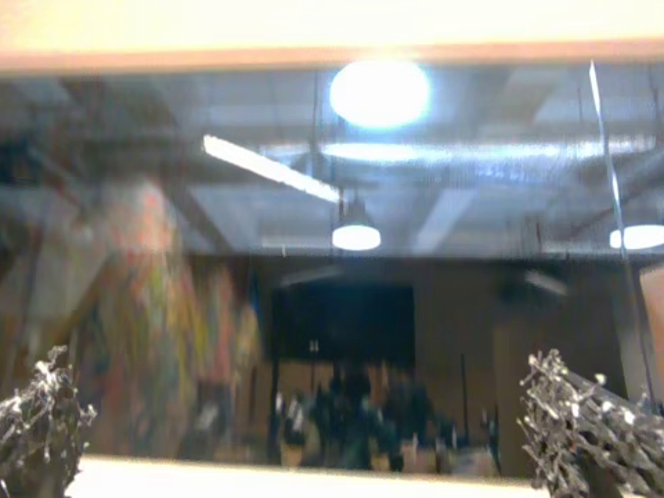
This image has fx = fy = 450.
Question: How far off is point (244,306) from whoever took this picture?
Answer: Along the camera's viewing axis, point (244,306) is 951 millimeters out.

Question: If I drew a straight line from point (623,285) to point (583,454), how long would it be?
Answer: From point (623,285) to point (583,454) it is 1013 millimeters.

Question: Does the camera see point (472,130) from a shorter distance than point (583,454)? Yes or no?
Answer: no

